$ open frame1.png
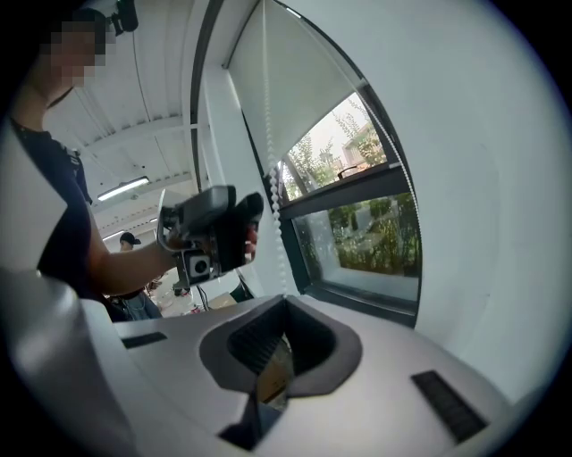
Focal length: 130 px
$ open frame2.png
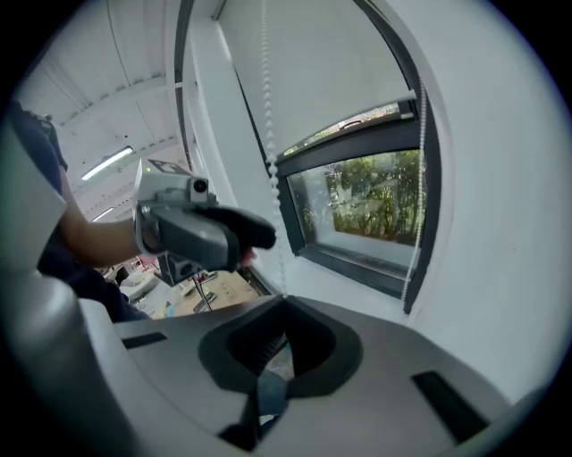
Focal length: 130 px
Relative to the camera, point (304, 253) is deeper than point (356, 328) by 89 cm.
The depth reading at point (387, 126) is 26 cm.
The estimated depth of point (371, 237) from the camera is 70 cm.
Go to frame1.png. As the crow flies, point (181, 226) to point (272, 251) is 74 cm.
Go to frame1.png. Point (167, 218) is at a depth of 14 cm.
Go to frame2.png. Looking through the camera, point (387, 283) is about 51 cm away.
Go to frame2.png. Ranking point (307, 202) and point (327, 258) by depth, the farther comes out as point (307, 202).
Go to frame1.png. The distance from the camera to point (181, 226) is 13 cm.
